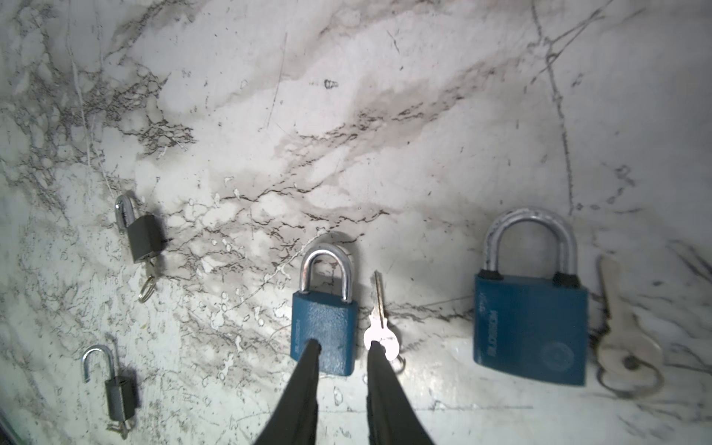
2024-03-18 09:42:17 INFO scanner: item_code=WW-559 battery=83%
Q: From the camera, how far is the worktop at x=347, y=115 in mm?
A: approximately 137 mm
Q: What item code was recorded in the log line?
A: The item code recorded was WW-559.
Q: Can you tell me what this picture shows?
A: It shows blue padlocks and smaller dark ones with keys on a white and grey marbled surface, seen from above with the tips of a dark gripper in view.
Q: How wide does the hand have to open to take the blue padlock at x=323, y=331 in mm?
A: approximately 38 mm
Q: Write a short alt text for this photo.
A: Padlocks and keys are laid out on a marble-patterned surface, with dark gripper fingers at the bottom edge.
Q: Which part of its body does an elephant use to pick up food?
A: An elephant uses its trunk to pick up food.
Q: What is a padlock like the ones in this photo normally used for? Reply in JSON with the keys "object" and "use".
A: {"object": "padlock", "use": "securing things such as lockers, gates or boxes so they can't be opened without the key"}
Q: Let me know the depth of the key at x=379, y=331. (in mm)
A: approximately 131 mm
